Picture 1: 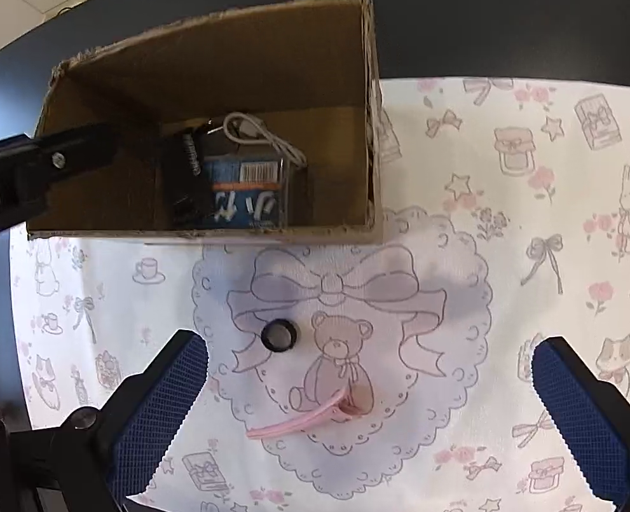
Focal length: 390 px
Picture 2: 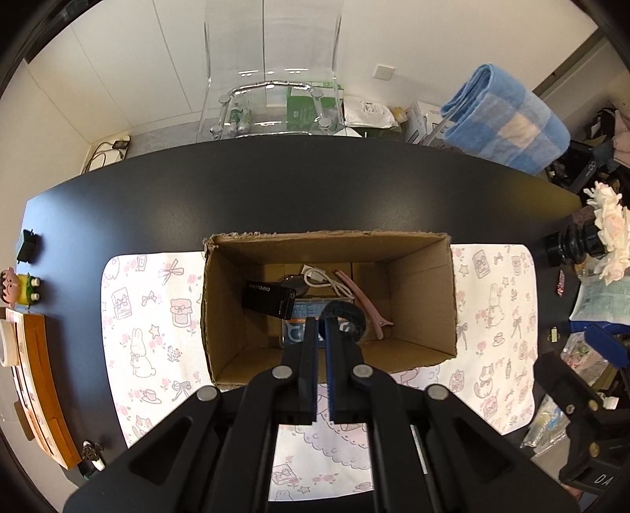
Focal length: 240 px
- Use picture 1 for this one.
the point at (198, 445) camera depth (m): 0.307
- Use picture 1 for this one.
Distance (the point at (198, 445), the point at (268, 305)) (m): 0.150
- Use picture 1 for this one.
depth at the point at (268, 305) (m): 0.286
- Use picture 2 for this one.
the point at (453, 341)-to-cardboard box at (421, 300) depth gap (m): 0.054
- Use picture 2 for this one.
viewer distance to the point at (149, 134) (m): 1.024
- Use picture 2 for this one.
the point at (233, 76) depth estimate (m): 0.606
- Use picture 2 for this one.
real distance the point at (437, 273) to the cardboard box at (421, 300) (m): 0.039
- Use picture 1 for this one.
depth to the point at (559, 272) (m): 0.243
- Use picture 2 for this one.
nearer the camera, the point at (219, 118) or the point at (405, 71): point at (219, 118)
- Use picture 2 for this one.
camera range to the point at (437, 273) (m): 0.191
